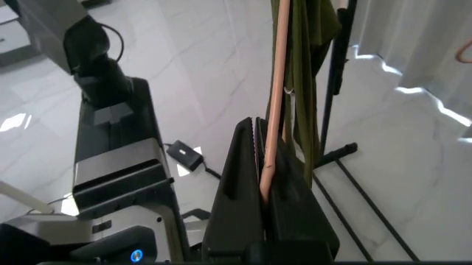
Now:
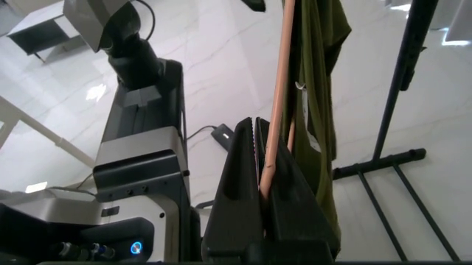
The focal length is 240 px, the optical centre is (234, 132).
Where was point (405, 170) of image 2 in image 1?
[344, 162]
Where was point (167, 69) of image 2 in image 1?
[135, 86]
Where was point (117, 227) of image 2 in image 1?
[115, 239]
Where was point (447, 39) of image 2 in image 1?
[358, 53]
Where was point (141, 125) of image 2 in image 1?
[117, 141]
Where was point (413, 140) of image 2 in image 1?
[346, 137]
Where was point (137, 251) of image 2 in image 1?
[137, 259]
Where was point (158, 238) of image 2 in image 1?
[160, 241]
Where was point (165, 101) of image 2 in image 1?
[139, 116]
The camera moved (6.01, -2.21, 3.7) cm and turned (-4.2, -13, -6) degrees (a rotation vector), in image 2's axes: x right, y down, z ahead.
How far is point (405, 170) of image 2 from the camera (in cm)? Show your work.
Same point in image 1: (344, 162)
Lens distortion: small
Without the rotation = (344, 162) rotated by (4.2, 13, 6) degrees = (414, 163)
Parallax in x = 414 - 405 = 9 px, too small to triangulate
Estimated depth ≈ 97.0 cm
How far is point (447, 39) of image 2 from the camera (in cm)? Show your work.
Same point in image 1: (358, 53)
Lens distortion: small
Without the rotation = (358, 53) rotated by (4.2, 13, 6) degrees = (454, 37)
Parallax in x = 454 - 447 = 7 px, too small to triangulate
Estimated depth ≈ 129.6 cm
